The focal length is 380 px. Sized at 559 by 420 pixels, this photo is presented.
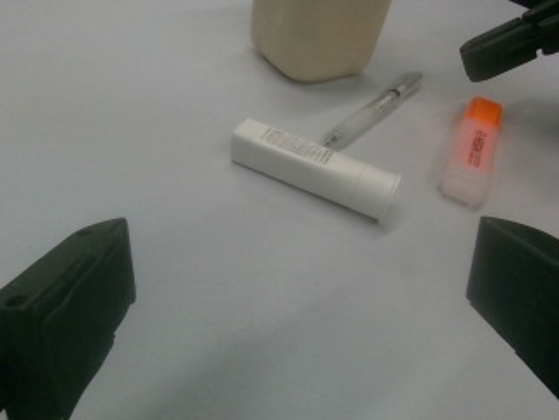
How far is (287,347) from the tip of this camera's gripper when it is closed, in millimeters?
54

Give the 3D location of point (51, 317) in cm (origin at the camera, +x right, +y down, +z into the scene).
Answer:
(-3.7, 1.7, 5.9)

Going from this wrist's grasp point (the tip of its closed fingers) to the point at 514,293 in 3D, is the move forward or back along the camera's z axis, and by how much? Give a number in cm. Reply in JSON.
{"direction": "back", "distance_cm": 3.2}

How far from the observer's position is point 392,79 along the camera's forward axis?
31.7cm

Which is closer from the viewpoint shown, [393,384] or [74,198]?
[393,384]

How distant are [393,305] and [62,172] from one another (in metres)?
0.172

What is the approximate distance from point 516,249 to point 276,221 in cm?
11.8

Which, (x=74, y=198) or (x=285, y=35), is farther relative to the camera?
(x=285, y=35)

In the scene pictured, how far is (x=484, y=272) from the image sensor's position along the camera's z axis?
0.298ft

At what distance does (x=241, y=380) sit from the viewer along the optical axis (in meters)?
0.133

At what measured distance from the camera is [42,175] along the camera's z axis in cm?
18.3

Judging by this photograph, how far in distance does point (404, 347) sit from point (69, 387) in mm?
126

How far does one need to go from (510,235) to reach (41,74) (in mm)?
278

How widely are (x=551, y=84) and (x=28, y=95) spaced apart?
43.2cm

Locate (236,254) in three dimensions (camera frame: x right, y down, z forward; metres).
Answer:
(-0.019, 0.020, 0.170)

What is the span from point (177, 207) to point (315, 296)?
0.078m

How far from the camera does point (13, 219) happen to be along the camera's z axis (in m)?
0.163

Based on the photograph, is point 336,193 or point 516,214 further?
point 516,214

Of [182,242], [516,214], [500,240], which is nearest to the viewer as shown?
[500,240]

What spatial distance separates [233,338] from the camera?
0.143 meters

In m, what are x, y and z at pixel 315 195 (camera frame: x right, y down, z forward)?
(0.019, -0.008, 0.205)

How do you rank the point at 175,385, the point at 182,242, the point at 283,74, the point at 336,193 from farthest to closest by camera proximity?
1. the point at 283,74
2. the point at 336,193
3. the point at 182,242
4. the point at 175,385

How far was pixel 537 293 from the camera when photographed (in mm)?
75

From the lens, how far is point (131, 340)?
136 mm

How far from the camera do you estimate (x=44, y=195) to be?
0.175 meters

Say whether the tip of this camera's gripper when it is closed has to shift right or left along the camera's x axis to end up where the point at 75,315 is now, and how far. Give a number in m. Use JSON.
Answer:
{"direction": "left", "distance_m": 0.041}

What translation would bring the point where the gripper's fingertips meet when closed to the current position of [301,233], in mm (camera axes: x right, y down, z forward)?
(5, 4, 71)
